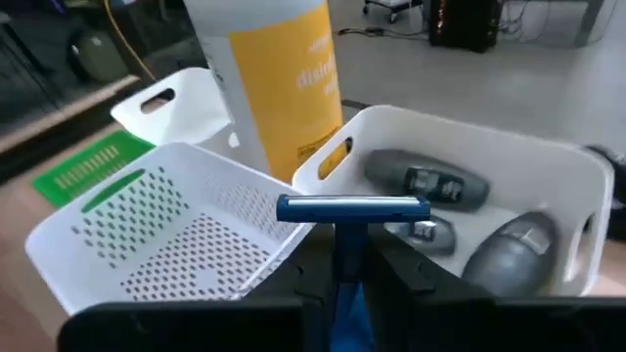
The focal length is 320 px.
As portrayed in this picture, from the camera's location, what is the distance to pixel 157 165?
1.039 feet

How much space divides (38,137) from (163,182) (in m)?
0.391

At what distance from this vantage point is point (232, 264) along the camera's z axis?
0.300 m

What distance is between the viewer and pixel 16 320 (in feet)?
0.971

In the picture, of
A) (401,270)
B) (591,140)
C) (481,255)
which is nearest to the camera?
(401,270)

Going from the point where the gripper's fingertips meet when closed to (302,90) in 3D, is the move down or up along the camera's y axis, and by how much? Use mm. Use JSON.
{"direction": "up", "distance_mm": 87}

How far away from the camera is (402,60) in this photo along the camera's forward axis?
2378 mm

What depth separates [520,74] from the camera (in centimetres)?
192.9

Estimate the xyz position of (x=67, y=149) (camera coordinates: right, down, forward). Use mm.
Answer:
(-419, -45, 522)

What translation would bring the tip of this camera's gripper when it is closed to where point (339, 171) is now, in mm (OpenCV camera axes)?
(11, -23, 197)

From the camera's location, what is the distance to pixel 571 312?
0.113 feet

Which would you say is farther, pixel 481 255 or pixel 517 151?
pixel 517 151

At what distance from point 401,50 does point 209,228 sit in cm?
254.7

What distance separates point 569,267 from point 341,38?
307.1 cm

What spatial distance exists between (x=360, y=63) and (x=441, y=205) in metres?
2.385

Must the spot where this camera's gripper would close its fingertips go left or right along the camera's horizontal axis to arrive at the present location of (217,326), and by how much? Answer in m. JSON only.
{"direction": "left", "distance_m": 0.022}

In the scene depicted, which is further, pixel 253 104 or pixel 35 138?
pixel 35 138

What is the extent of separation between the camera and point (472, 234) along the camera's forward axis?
27.9cm

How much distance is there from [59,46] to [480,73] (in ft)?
10.868

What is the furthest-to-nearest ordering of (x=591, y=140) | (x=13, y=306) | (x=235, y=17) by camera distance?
(x=591, y=140)
(x=13, y=306)
(x=235, y=17)

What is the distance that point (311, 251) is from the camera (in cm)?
7.8

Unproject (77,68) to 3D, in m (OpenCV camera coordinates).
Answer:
(-2.129, -0.950, 2.769)

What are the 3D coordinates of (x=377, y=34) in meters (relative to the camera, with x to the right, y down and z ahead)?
(0.542, -1.300, 2.892)

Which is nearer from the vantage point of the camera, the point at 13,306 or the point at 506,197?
the point at 506,197

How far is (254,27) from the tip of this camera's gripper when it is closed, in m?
0.166

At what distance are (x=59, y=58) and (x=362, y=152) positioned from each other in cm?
338.2

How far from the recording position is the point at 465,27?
221.3 cm
